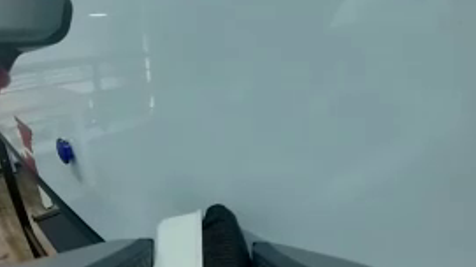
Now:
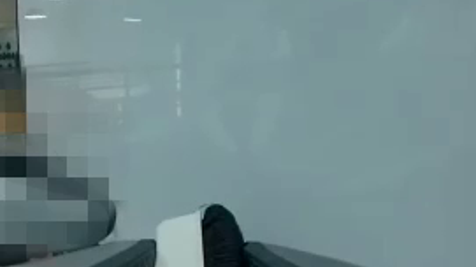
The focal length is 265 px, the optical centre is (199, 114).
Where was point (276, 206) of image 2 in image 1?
[236, 35]
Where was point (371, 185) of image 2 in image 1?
out of view
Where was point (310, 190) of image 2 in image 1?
out of view
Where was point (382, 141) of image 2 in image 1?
out of view
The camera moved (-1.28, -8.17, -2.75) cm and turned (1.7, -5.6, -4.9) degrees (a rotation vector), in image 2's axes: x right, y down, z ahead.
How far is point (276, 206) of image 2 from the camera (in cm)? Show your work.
Match in image 1: (236, 35)
Lens distortion: small
With the camera's turn undone = (236, 35) rotated by (-1.7, 5.6, 4.9) degrees = (269, 47)
Shift in y = 47 − 206 = -159 px
Pixels from centre = 47 − 114 = -67 px
Depth = (focal length × move down − pixels from centre × move ahead) ÷ shift = (265 × (-8.17) − (-67) × (-2.75)) ÷ (-159) = (-2165.05 − 184.25) ÷ (-159) = -2349.3 ÷ (-159) = 14.8 cm
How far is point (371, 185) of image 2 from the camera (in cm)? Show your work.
Match in image 1: out of view, so can't triangulate
Depth ≈ 10.2 cm
